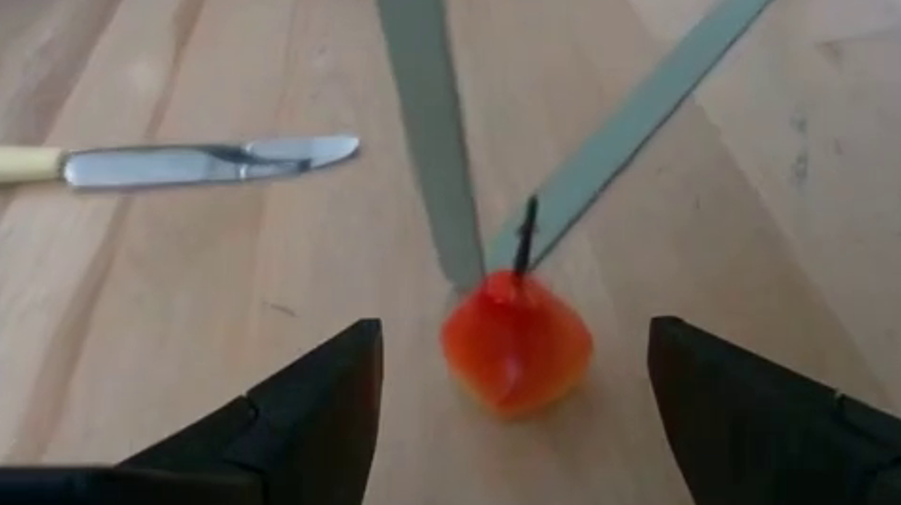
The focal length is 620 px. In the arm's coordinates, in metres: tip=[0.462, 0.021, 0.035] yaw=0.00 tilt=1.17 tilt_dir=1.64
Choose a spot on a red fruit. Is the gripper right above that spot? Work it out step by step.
Red fruit: pixel (517, 339)
Where the gripper would land: (523, 391)
Error right in the picture ≈ 0.000 m
Error up in the picture ≈ 0.007 m
Picture right, in the arm's axes = (cos(yaw), sin(yaw)) = (cos(0.00), sin(0.00)) = (1.000, 0.000)
Picture up, in the arm's axes = (-sin(yaw), cos(yaw)) = (0.000, 1.000)
Move = error right · picture right + error up · picture up = 0.000 · (1.000, 0.000) + 0.007 · (0.000, 1.000) = (0.000, 0.007) m
Goal = tip + move = (0.462, 0.021) + (0.000, 0.007) = (0.462, 0.028) m
Distance to move = √(0.000² + 0.007²) = 0.007 m
Lined up (within 0.02 m)? 0.007 < 0.02, so yes
